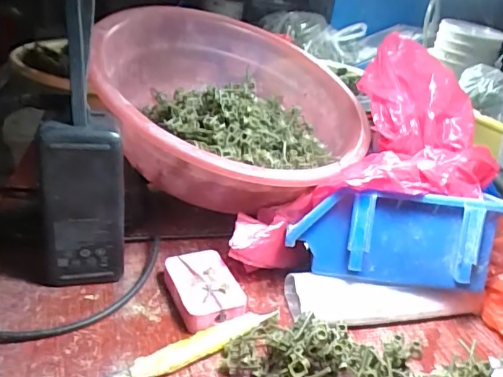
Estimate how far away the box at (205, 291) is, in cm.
37.8
